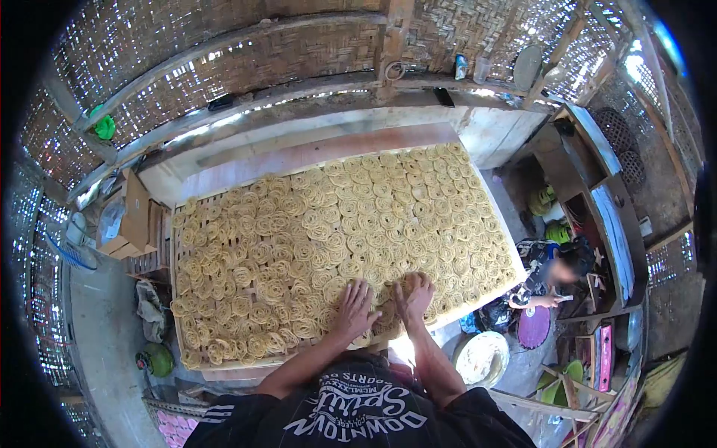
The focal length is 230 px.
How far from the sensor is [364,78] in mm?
793

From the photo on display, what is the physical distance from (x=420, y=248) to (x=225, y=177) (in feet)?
2.383

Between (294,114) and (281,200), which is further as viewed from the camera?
(294,114)

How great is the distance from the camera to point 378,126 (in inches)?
38.61

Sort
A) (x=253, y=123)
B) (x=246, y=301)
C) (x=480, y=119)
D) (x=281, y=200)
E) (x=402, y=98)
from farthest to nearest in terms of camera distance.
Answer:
(x=480, y=119) → (x=402, y=98) → (x=253, y=123) → (x=281, y=200) → (x=246, y=301)

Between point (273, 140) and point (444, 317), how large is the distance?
37.68 inches

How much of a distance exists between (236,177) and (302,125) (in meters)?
0.331

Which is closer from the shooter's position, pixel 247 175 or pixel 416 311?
pixel 416 311

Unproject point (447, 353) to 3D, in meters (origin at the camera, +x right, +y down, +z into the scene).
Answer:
(0.520, 0.785, 1.122)

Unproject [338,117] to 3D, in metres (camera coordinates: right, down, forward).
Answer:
(-0.083, -0.411, 0.849)

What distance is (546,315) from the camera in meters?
1.028

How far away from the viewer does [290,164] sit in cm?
77.0

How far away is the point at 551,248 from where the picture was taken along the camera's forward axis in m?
0.841

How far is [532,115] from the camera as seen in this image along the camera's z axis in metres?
1.088

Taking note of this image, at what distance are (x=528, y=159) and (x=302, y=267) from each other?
80.73 inches

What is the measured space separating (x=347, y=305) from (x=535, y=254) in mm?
985

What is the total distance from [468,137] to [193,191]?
1.456 metres

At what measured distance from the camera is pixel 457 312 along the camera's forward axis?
605 millimetres

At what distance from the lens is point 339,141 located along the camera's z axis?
0.831 metres

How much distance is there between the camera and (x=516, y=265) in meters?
0.667

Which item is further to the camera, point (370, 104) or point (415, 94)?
point (415, 94)

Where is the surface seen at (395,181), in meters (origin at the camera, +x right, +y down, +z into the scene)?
(0.121, -0.134, 0.767)

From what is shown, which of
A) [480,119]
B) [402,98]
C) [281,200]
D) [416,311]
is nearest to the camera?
[416,311]
